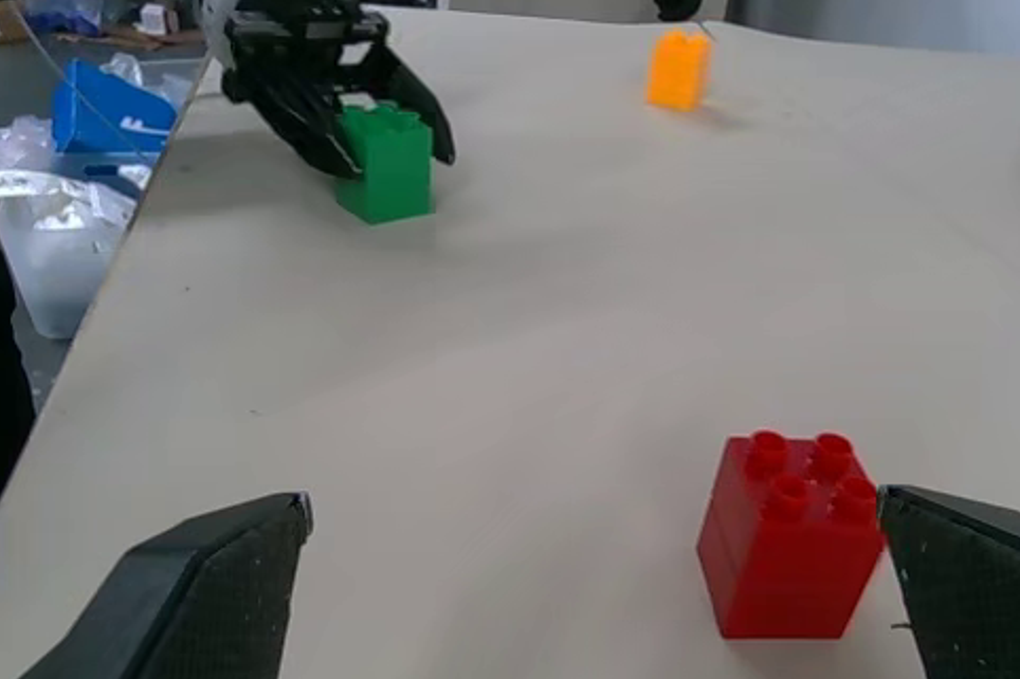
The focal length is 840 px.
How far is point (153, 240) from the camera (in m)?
0.339
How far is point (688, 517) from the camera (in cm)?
23.8
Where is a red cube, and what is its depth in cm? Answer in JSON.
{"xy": [790, 544], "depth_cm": 18.4}
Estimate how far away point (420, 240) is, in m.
0.366
